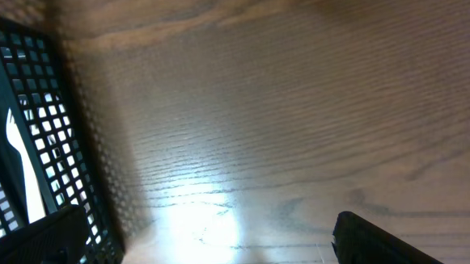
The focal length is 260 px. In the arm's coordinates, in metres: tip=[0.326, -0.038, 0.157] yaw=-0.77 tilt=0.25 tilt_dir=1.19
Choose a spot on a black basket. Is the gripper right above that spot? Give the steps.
Black basket: pixel (6, 64)
Spot straight below the gripper: (226, 135)
Gap right in the picture ≈ -0.160 m
Gap up in the picture ≈ 0.064 m
Picture right, in the arm's axes = (cos(yaw), sin(yaw)) = (cos(-0.77), sin(-0.77)) = (0.718, -0.696)
Picture up, in the arm's axes = (-sin(yaw), cos(yaw)) = (0.696, 0.718)
Move = gap right * picture right + gap up * picture up = -0.160 * (0.718, -0.696) + 0.064 * (0.696, 0.718) = (-0.070, 0.157) m
Goal = tip + move = (0.326, -0.038) + (-0.070, 0.157) = (0.256, 0.119) m
Distance to move = sqrt((-0.070)^2 + 0.157^2) = 0.172 m
Lined up (within 0.02 m)? 0.172 >= 0.02, so no
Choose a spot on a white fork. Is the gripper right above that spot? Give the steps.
White fork: pixel (34, 199)
Spot straight below the gripper: (226, 135)
Gap right in the picture ≈ -0.214 m
Gap up in the picture ≈ -0.079 m
Picture right, in the arm's axes = (cos(yaw), sin(yaw)) = (cos(-0.77), sin(-0.77)) = (0.718, -0.696)
Picture up, in the arm's axes = (-sin(yaw), cos(yaw)) = (0.696, 0.718)
Move = gap right * picture right + gap up * picture up = -0.214 * (0.718, -0.696) + (-0.079) * (0.696, 0.718) = (-0.209, 0.092) m
Goal = tip + move = (0.326, -0.038) + (-0.209, 0.092) = (0.117, 0.054) m
Distance to move = sqrt((-0.209)^2 + 0.092^2) = 0.228 m
Lined up (within 0.02 m)? 0.228 >= 0.02, so no
